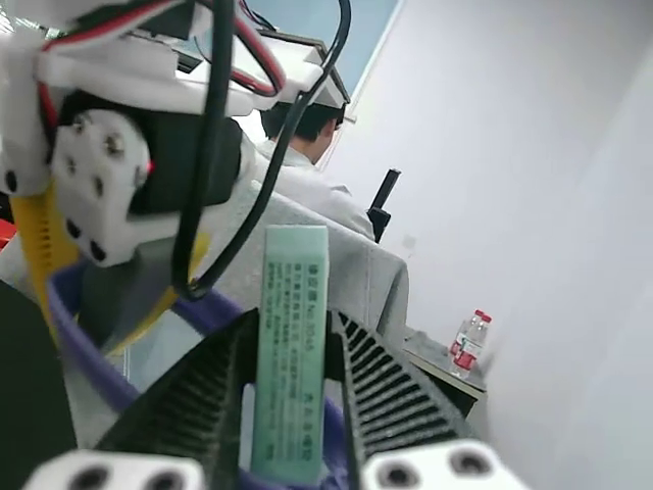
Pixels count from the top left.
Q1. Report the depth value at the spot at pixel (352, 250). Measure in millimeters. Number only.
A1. 578

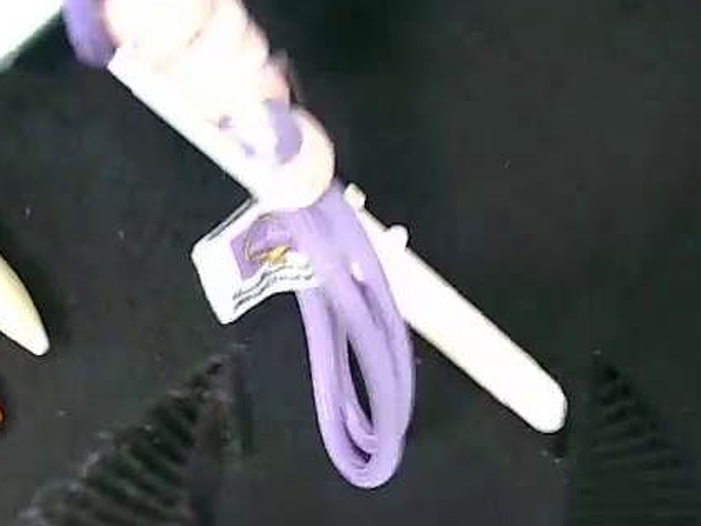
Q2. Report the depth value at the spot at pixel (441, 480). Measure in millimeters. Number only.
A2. 199

